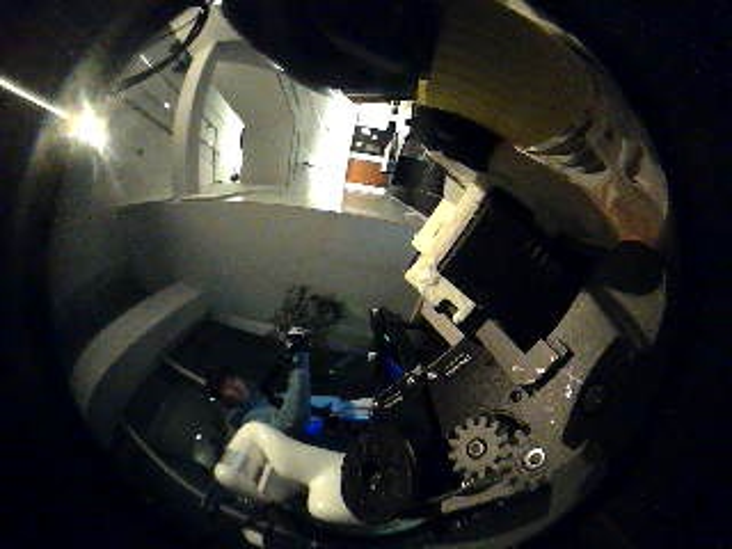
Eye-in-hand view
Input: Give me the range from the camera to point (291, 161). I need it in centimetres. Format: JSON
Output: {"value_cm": 370.1}
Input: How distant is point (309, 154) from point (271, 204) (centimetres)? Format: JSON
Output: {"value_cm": 393.1}
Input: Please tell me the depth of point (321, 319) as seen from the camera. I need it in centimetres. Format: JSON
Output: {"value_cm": 222.1}
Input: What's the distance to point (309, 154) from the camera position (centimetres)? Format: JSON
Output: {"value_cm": 441.8}
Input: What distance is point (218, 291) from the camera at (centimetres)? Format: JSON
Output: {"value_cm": 204.7}
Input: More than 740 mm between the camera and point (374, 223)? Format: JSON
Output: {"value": true}
